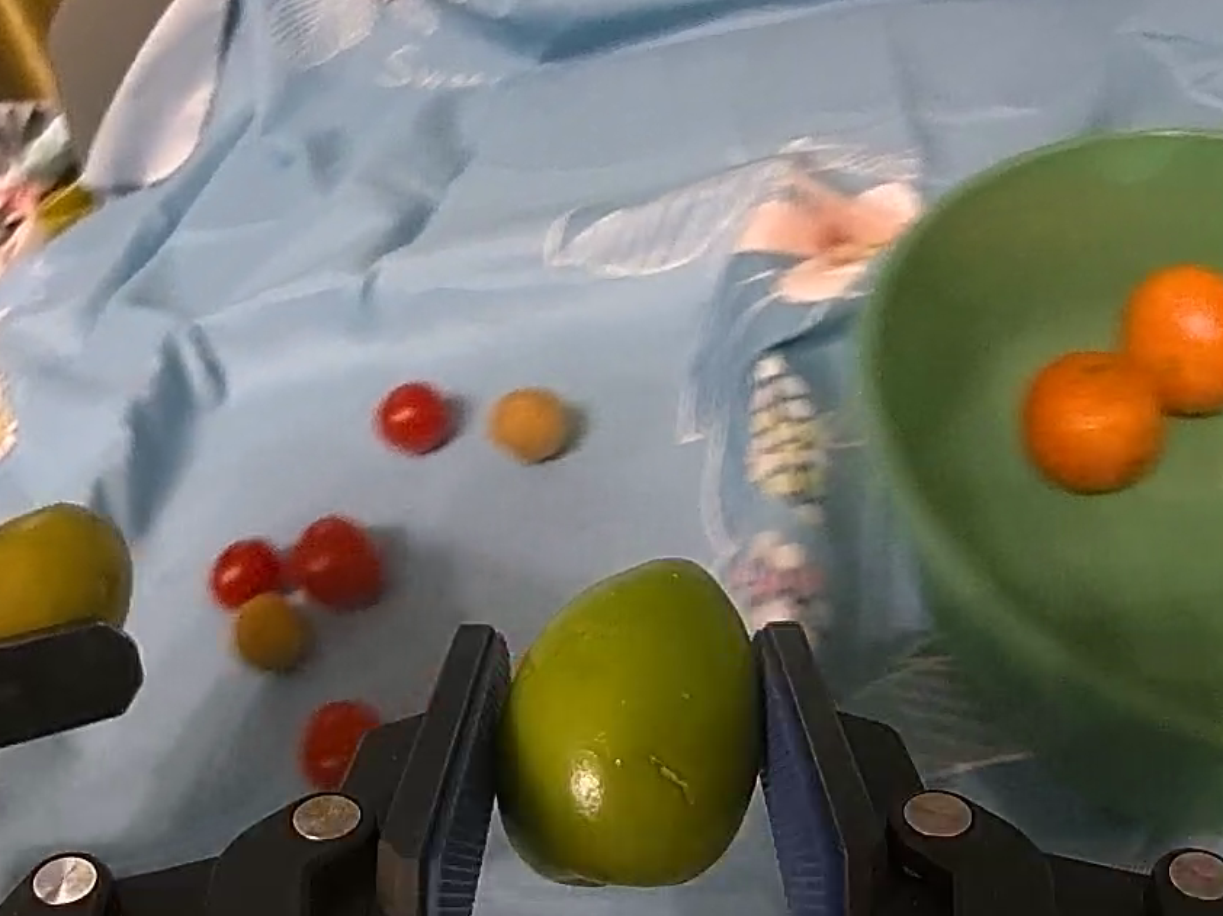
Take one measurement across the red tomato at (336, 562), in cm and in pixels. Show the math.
Real size ~ 3.3 cm
Edges: (301, 535), (379, 596)
Size in the image = sqrt((379 - 301)**2 + (596 - 535)**2) = 99 px
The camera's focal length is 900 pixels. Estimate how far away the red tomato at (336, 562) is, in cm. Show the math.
Distance from the camera = focal length * real size / size in the image = 900 * 3.3 / 99 = 30.0 cm
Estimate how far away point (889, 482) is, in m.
0.168
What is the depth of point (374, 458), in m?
0.339
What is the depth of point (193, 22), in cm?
58.8
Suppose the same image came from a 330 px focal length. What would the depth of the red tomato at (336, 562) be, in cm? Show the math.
Distance from the camera = focal length * real size / size in the image = 330 * 3.3 / 99 = 11.0 cm
